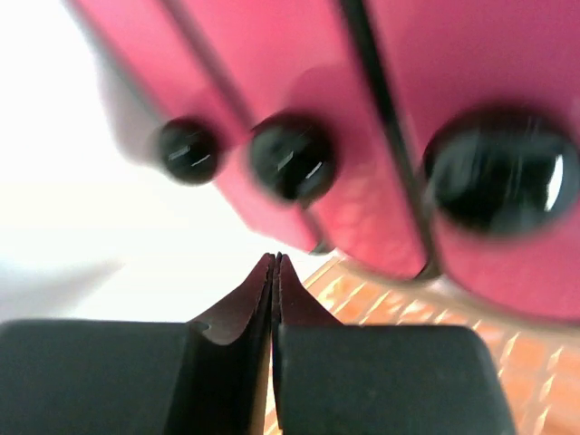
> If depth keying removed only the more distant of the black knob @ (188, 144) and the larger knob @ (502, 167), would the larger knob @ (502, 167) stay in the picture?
Yes.
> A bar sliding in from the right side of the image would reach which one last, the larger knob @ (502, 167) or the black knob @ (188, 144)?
The black knob.
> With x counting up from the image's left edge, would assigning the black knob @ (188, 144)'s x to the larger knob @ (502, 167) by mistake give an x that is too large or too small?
Too small.
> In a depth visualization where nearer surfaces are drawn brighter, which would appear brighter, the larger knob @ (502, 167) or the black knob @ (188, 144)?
The larger knob.
